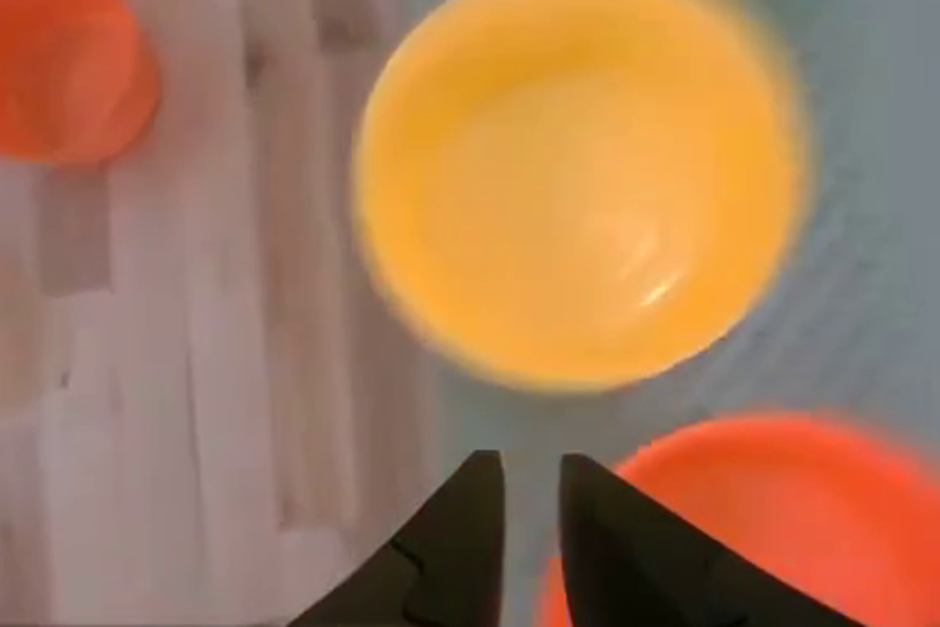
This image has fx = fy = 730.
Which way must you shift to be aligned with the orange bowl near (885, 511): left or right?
right

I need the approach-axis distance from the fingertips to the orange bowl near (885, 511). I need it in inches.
3.0

